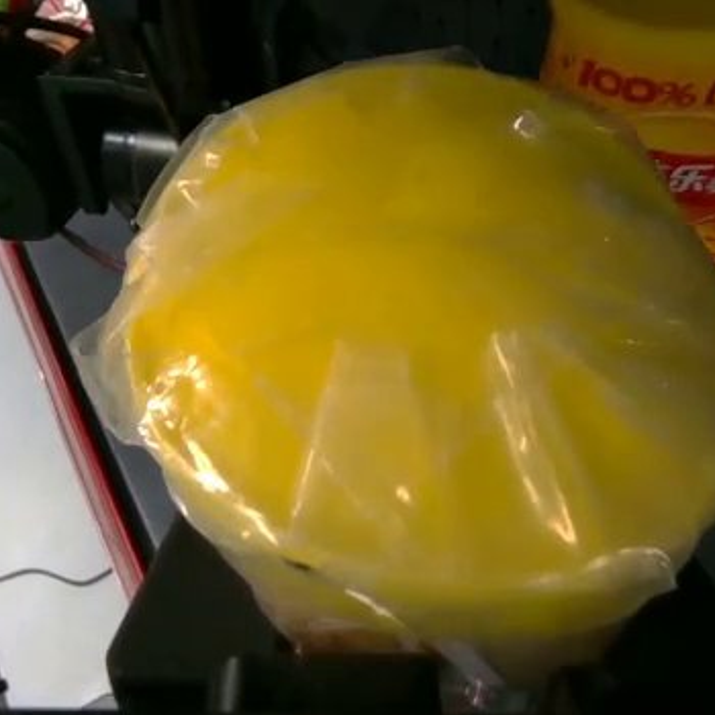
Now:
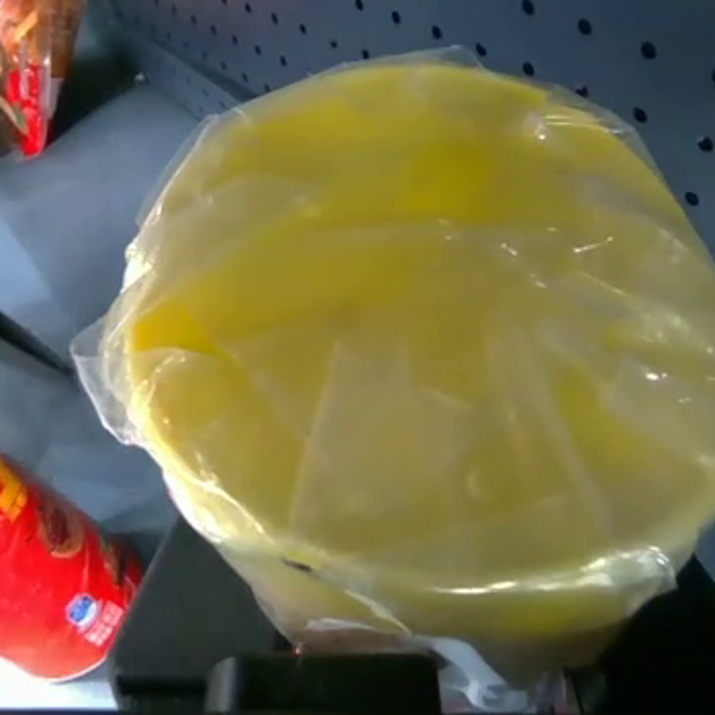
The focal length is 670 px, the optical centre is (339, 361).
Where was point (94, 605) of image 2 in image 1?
hidden
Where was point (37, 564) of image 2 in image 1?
hidden
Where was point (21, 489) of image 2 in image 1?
hidden
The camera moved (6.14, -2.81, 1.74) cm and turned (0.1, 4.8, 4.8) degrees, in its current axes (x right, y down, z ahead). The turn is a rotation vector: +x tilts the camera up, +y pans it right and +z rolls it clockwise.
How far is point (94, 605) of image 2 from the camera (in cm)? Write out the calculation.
Match in image 1: hidden, so can't triangulate
Estimated depth ≈ 26.7 cm
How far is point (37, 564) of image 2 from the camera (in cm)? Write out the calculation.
Match in image 1: hidden, so can't triangulate
Estimated depth ≈ 24.0 cm
